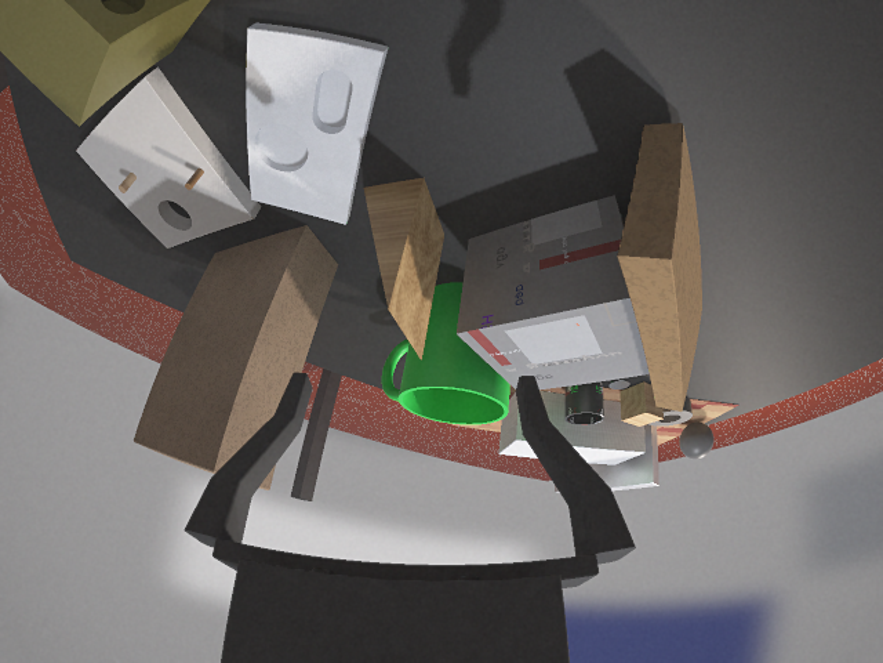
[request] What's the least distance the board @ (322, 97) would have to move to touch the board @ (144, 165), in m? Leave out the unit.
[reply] 0.006
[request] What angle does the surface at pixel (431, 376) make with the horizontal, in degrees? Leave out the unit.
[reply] 90
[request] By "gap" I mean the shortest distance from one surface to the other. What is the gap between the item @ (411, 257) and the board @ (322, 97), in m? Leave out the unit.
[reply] 0.005
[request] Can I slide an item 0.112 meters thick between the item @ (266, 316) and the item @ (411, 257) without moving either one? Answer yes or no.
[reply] no
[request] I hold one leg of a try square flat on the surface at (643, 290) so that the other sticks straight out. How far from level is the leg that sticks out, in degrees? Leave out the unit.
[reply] 69
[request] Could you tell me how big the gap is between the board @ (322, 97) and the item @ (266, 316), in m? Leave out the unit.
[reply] 0.020
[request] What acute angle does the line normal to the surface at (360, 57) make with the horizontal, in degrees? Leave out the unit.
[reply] 90
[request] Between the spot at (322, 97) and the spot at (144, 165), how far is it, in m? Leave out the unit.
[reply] 0.145
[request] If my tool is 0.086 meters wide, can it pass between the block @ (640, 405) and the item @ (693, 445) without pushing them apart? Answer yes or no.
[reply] yes
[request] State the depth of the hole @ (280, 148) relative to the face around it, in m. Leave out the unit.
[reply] 0.005
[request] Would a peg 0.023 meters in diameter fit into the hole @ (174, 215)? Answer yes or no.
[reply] yes
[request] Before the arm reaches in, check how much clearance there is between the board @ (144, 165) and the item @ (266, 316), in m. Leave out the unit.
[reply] 0.026
